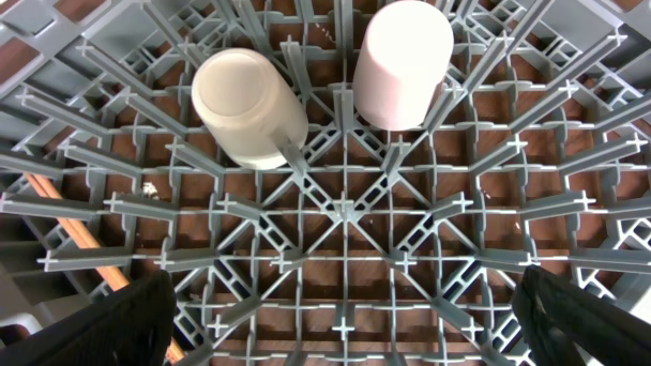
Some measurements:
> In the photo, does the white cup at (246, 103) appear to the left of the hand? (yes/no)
yes
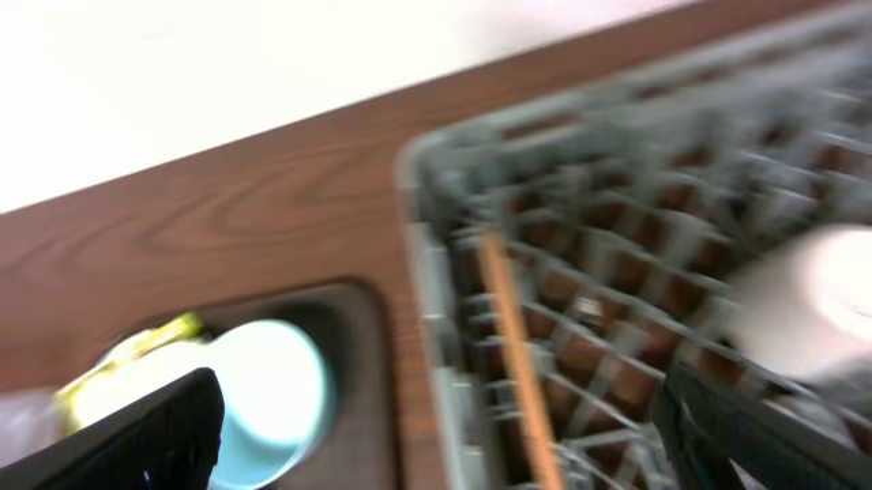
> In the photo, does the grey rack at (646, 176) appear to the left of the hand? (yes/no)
no
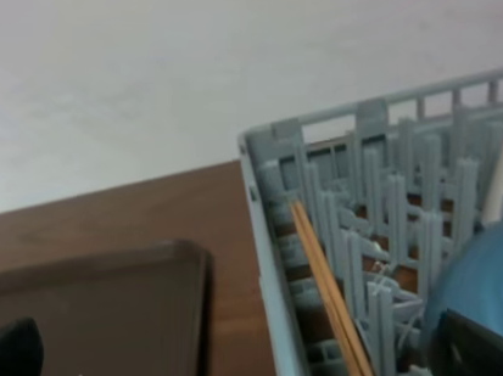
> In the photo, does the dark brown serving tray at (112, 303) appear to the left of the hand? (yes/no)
yes
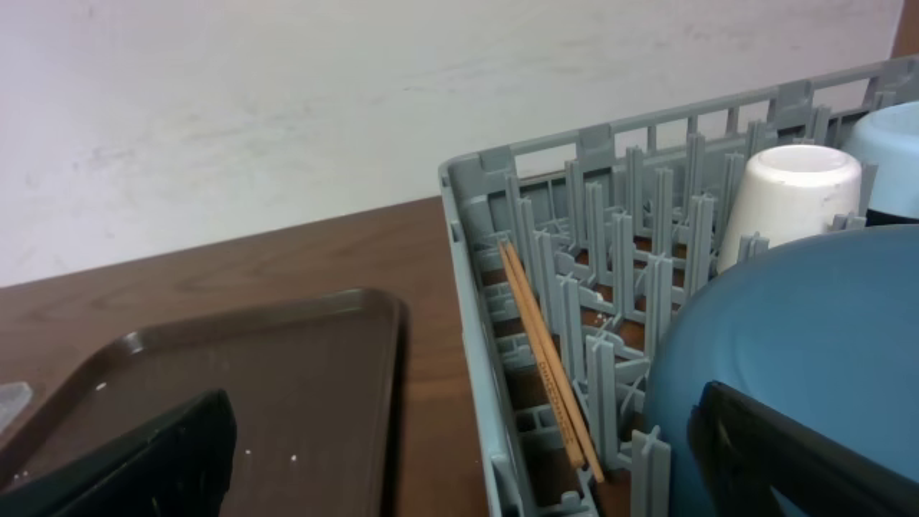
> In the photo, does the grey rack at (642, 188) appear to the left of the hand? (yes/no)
no
